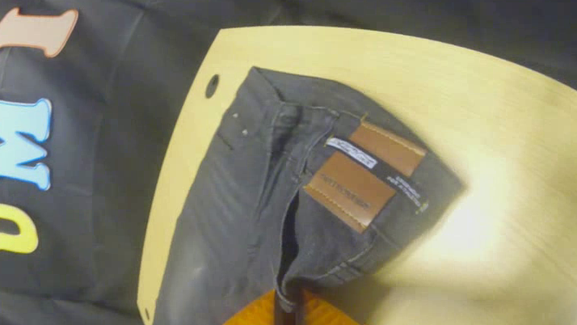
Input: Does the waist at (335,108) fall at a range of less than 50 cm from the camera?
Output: yep
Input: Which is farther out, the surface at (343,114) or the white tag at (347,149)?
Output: surface at (343,114)
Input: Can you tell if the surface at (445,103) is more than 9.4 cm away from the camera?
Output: yep
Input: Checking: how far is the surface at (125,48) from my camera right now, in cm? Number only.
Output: 51.6
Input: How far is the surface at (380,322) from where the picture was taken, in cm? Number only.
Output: 14.5
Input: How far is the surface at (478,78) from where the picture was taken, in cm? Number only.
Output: 13.1
